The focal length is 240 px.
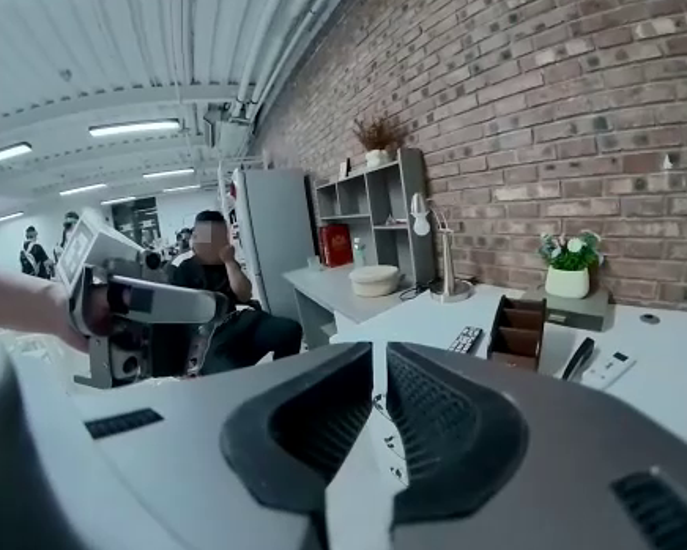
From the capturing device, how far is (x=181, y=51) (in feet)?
4.999

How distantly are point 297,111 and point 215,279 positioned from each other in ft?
5.522

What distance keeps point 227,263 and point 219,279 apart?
10.2cm

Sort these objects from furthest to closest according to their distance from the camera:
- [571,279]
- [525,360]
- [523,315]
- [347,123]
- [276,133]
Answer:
[276,133], [347,123], [571,279], [523,315], [525,360]

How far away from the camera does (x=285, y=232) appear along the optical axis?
1942 mm

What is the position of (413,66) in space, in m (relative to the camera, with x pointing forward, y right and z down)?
(0.776, 0.292, -0.911)

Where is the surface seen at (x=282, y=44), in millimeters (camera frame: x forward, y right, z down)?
(1379, -563, -1809)

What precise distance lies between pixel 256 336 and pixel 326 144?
136.0 cm

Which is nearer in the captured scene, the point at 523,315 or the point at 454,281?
the point at 523,315

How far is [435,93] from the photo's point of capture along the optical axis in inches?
29.43

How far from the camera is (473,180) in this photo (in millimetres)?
755

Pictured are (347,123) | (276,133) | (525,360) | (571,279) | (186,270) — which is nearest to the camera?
(525,360)

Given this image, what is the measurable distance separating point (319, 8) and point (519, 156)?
170.8cm

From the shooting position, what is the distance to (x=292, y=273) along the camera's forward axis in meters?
1.650

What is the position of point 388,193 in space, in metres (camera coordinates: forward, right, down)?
(1.156, 0.227, -0.417)

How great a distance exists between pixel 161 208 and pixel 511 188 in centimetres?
541.1

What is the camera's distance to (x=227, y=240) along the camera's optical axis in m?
1.327

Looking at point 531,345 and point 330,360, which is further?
point 531,345

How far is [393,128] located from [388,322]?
90.6 cm

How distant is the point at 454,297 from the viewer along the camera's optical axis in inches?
30.70

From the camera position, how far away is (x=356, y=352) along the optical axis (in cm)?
10.5

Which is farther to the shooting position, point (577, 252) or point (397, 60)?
point (397, 60)

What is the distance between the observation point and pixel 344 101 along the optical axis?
127.5 centimetres
